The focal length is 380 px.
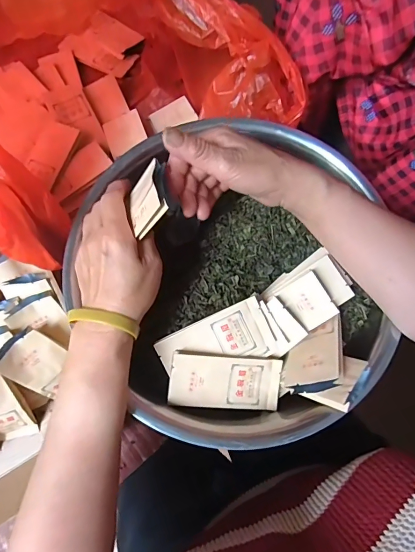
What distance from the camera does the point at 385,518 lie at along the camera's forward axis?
24.9 centimetres

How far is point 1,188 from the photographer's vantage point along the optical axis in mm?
397

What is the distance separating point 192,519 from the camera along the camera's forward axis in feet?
1.383

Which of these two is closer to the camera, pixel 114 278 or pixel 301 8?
pixel 114 278

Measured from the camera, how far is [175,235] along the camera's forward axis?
1.493ft

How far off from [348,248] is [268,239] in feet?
0.342

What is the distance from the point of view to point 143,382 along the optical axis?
0.372m

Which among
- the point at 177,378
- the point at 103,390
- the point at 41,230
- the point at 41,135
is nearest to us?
the point at 103,390

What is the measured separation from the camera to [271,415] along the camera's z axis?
1.252ft

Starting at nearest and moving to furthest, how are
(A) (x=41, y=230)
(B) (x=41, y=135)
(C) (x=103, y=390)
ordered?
(C) (x=103, y=390) < (A) (x=41, y=230) < (B) (x=41, y=135)

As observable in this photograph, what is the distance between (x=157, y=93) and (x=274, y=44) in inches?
7.91

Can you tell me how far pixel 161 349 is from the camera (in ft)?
1.227

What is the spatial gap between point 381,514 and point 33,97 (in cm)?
58.0

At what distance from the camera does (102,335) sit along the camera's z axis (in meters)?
0.315

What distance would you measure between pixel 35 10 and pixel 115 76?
0.683 feet

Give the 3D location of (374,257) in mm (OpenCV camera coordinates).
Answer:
(147, -16, 329)

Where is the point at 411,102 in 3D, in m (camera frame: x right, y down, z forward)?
(0.219, -0.186, 0.398)

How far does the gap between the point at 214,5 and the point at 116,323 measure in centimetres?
31.7

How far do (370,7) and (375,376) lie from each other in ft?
1.108

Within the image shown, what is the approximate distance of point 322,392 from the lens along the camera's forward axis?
1.134 feet

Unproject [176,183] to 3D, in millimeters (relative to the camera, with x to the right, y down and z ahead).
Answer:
(-28, -84, 338)

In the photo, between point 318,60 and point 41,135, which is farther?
point 41,135

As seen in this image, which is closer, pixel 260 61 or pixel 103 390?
pixel 103 390
